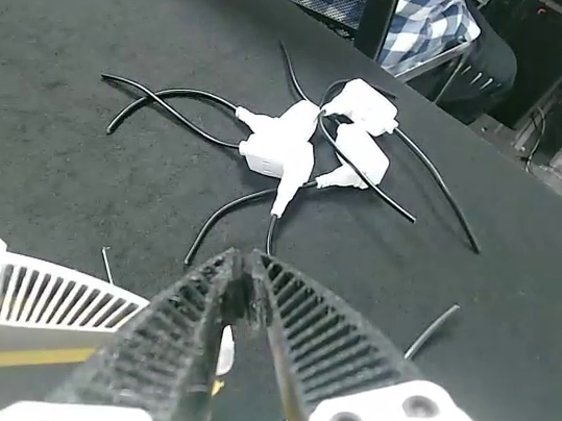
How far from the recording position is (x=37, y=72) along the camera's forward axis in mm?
363

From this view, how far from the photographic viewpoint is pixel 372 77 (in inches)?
18.17

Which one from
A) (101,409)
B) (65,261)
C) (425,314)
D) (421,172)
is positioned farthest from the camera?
(421,172)

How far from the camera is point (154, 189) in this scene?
336mm

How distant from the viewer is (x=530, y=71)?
4.604 feet

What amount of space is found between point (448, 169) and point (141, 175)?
0.856 ft

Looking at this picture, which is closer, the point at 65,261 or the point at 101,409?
the point at 101,409

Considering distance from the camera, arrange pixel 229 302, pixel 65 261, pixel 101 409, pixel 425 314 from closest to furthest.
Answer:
pixel 101 409
pixel 229 302
pixel 65 261
pixel 425 314

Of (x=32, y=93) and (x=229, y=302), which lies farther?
(x=32, y=93)

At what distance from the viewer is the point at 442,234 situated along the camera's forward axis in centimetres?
37.9

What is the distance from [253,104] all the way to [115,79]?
115mm

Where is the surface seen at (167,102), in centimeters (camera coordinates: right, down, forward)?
(-9.2, -8.8, 38.0)

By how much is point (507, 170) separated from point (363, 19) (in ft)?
0.90

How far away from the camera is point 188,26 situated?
43.5 centimetres

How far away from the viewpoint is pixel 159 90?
1.263ft

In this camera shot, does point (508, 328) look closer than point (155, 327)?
No

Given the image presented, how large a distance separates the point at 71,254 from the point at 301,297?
0.24m

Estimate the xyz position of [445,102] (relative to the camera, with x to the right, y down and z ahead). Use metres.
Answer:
(0.331, -0.218, 0.954)

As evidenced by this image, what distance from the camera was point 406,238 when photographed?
368 millimetres

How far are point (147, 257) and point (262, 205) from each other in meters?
0.09

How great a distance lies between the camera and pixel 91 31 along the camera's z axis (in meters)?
0.40

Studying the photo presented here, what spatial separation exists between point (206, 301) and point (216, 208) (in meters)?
0.24

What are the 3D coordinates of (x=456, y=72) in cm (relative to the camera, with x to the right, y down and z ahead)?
(32.6, -25.8, 88.2)
